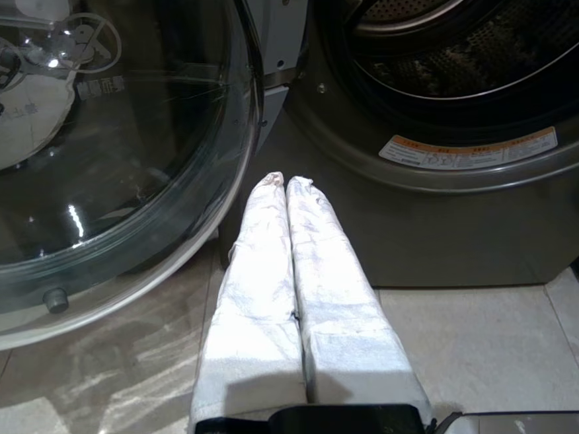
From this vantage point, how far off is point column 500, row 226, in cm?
72.9 cm

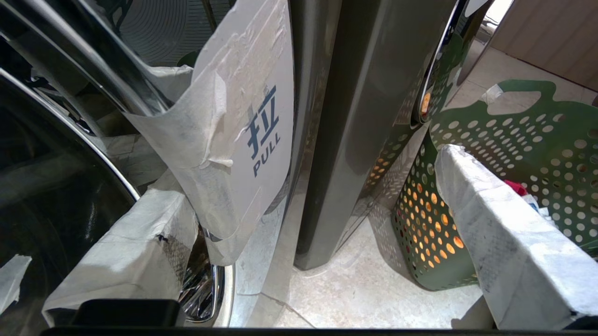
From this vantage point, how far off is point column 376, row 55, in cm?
23.6 cm

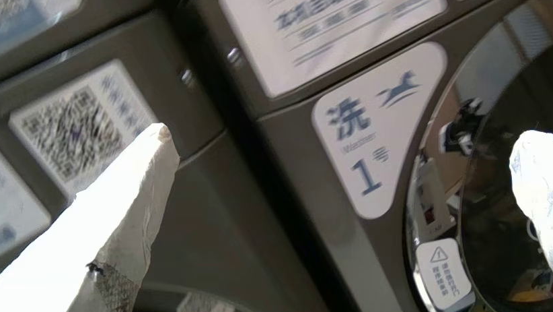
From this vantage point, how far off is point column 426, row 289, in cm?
50.6 cm

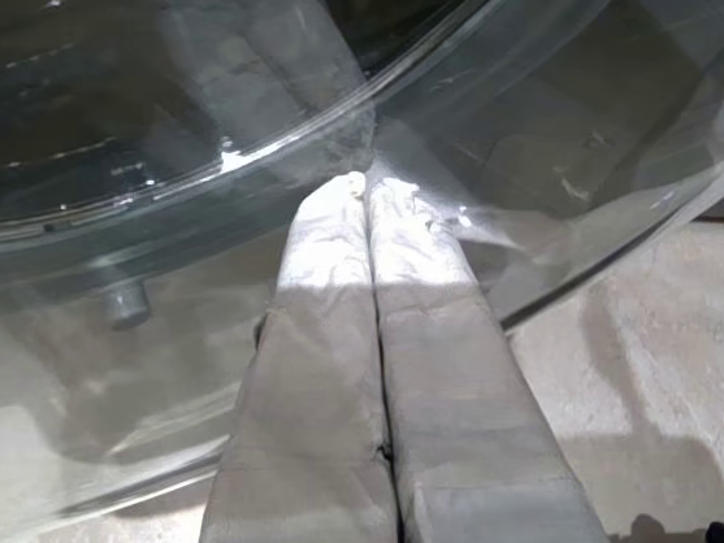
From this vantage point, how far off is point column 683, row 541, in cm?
69.5 cm

